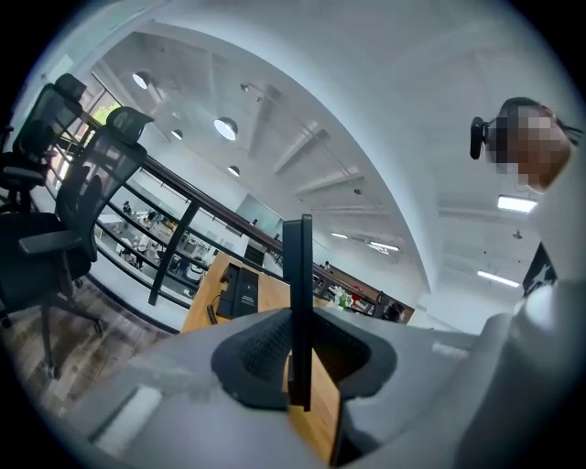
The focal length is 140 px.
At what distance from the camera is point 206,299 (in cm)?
33.3

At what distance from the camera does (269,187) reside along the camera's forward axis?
552.4 centimetres

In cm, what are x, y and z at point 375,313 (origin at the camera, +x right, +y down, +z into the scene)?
(85.7, 84.9, 128.3)

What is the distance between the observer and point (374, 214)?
3.904 m

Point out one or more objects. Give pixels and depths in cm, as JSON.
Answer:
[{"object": "handset", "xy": [298, 294], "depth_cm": 10.3}]

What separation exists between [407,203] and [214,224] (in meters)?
5.627

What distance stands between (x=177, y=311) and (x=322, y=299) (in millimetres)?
1144

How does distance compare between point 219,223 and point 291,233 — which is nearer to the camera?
point 291,233

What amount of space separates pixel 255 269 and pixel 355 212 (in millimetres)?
4321

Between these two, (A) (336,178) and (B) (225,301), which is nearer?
(B) (225,301)

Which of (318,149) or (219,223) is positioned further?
(219,223)

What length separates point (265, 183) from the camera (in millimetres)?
5410

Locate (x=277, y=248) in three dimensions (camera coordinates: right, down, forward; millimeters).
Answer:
(-145, 88, 991)

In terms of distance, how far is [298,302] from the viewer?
10.2 cm

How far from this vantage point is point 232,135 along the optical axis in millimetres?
2038

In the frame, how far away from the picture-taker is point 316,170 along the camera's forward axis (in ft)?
12.989

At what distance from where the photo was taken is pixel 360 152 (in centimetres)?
115.6

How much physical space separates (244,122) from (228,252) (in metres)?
4.433
